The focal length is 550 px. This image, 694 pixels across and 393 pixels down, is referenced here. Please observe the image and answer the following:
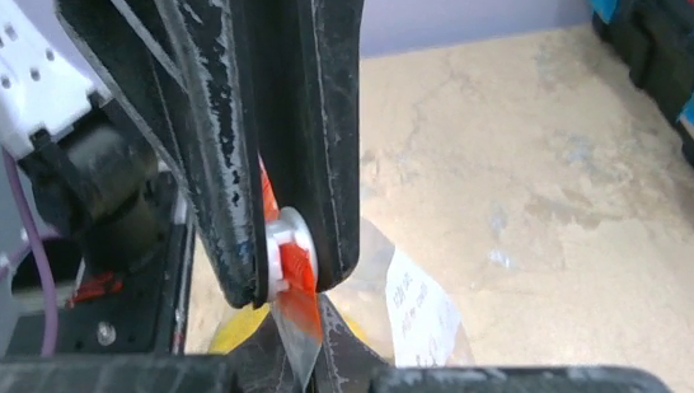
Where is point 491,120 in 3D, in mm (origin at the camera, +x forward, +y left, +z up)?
(565, -145, 78)

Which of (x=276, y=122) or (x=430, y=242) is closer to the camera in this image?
(x=276, y=122)

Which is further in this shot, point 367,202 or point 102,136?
point 367,202

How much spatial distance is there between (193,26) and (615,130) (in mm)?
542

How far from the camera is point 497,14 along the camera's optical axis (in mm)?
677

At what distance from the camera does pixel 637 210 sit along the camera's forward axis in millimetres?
467

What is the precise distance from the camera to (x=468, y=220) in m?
0.47

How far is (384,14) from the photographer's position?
660 mm

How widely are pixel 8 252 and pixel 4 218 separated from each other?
2.08 inches

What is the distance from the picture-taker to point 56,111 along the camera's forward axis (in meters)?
0.35

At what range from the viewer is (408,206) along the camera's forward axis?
492 millimetres

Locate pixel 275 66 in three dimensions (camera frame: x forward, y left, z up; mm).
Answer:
(87, 12, 21)

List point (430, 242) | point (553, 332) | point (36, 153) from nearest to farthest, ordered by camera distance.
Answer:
point (36, 153) < point (553, 332) < point (430, 242)

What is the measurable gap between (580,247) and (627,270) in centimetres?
3.6

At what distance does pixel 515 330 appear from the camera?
0.40 meters

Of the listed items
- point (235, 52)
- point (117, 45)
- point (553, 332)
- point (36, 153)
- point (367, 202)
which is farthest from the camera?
point (367, 202)

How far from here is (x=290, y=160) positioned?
0.09 m

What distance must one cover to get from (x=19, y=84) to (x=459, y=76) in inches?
17.63

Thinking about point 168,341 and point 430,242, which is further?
point 430,242

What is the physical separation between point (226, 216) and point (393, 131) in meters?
0.50

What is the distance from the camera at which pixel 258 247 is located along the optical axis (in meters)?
0.09

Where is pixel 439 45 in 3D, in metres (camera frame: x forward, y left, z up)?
(0.702, -0.116, 0.193)

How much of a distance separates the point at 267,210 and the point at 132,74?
0.135 feet
